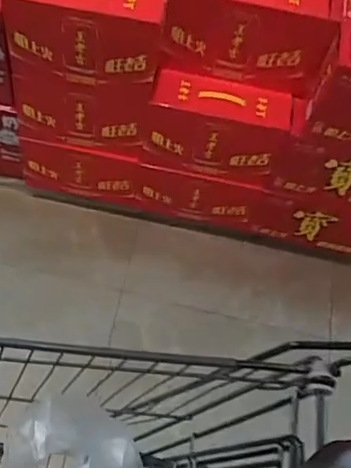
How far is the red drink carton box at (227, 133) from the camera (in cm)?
130.9
